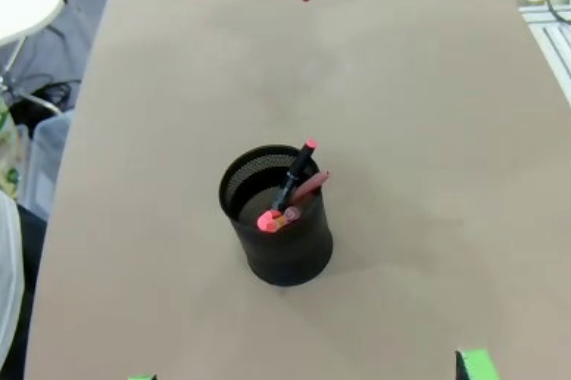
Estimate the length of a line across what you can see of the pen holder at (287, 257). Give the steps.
Real span ≈ 12.5 cm
Opposite edges: (248, 152), (308, 279)
Span in pixels = √((308 − 248)² + (279 − 152)²) = 140 px
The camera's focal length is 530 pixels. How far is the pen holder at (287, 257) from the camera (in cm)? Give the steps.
Distance = focal length × real span ÷ span in pixels = 530 × 12.5 ÷ 140 = 47.3 cm
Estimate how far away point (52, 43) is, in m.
2.287
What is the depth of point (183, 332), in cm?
47.2
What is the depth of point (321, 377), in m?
0.435
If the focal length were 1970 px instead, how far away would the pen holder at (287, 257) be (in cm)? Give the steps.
Distance = focal length × real span ÷ span in pixels = 1970 × 12.5 ÷ 140 = 175.9 cm
